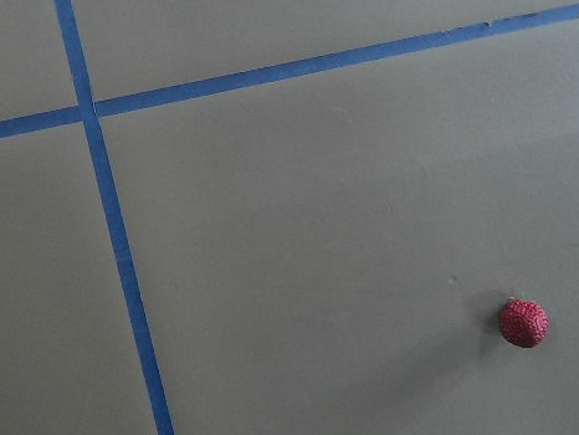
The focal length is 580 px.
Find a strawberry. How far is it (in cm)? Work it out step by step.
Pixel: (523, 318)
Edge pixels: (515, 345), (530, 301)
Apparent size = sqrt((530 - 515)^2 + (345 - 301)^2) = 46 px
Physical size ≈ 3.0 cm
Depth = focal length * physical size / apparent size = 580 * 3.0 / 46 = 37.8 cm
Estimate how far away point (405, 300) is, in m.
0.38
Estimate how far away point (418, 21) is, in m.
0.38
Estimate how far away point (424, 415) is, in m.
0.39
